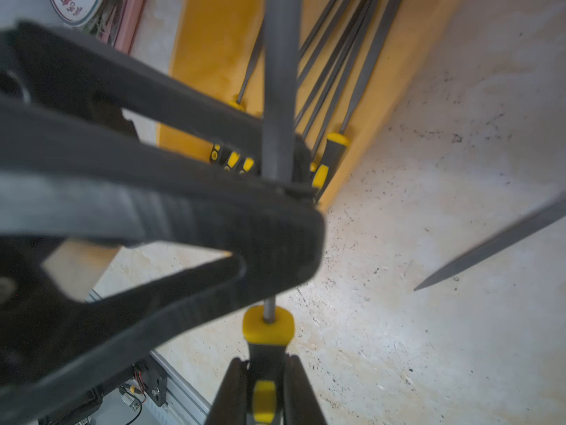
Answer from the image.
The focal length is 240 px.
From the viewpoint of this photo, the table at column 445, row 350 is 7.0 inches away.
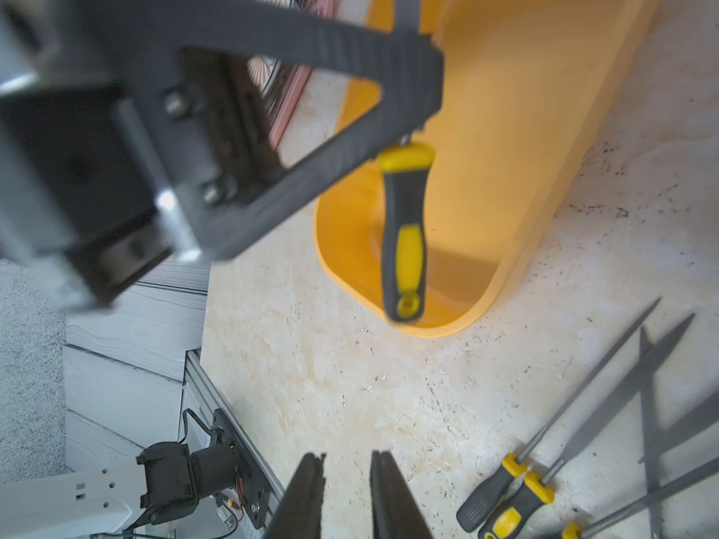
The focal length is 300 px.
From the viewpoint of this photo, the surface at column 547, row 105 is 7.7 inches away.
